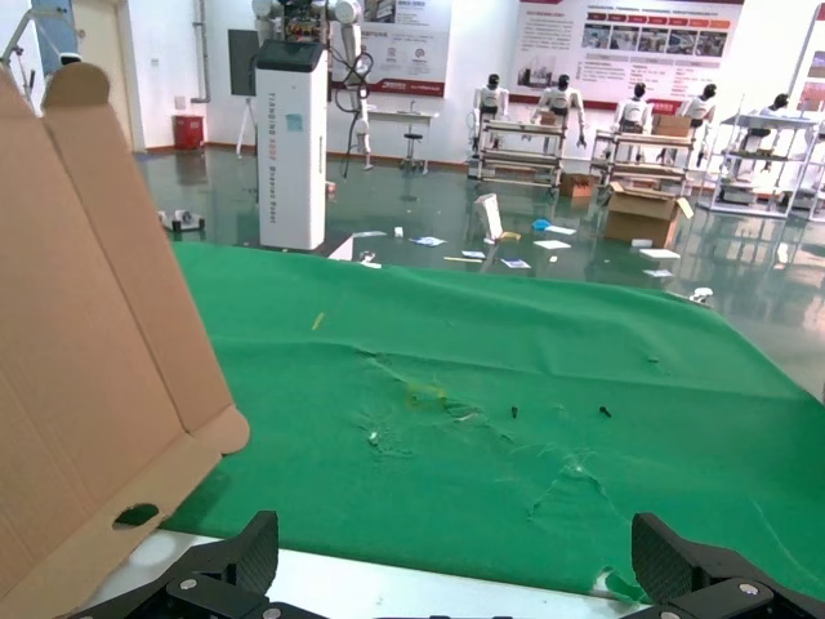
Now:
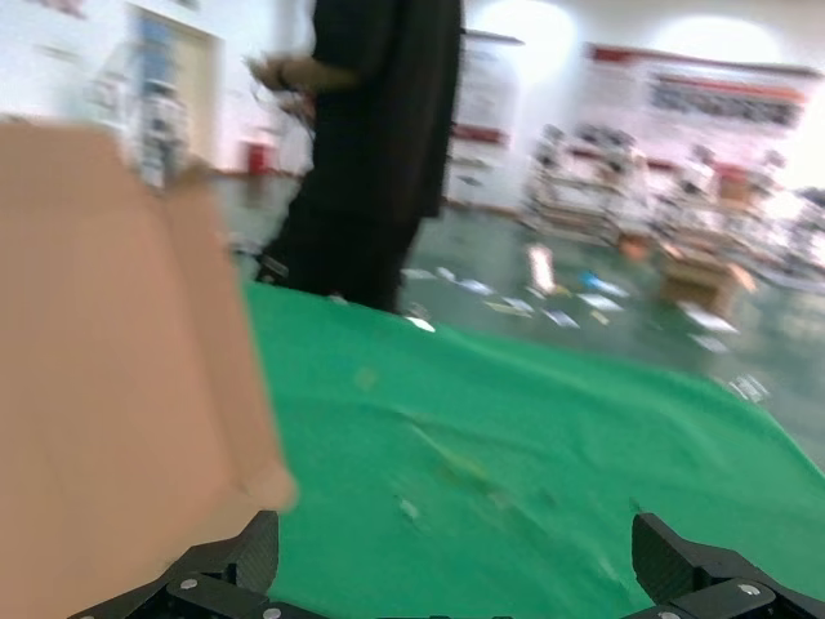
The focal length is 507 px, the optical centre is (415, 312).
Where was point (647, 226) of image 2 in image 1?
[588, 164]
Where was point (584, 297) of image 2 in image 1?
[534, 240]
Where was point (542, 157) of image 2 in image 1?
[480, 105]
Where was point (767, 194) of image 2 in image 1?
[701, 123]
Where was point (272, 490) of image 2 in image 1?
[223, 431]
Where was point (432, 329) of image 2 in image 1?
[382, 267]
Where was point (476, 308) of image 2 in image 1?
[427, 257]
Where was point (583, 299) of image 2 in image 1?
[532, 242]
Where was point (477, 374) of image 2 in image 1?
[432, 305]
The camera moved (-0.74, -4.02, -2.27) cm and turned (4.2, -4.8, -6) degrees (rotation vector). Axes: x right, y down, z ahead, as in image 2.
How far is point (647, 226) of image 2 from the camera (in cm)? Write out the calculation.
Match in image 1: (588, 164)
Lens distortion: small
With the camera's turn undone = (588, 164) rotated by (-4.2, 4.8, 6) degrees = (646, 221)
Parallax in y = 221 - 226 = -5 px, too small to triangulate
Depth: about 561.7 cm
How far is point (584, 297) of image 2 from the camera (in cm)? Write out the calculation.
Match in image 1: (534, 240)
Lens distortion: small
With the camera's turn undone = (534, 240) rotated by (-4.2, 4.8, 6) degrees = (584, 292)
Parallax in y = 292 - 297 = -5 px, too small to triangulate
Depth: about 399.1 cm
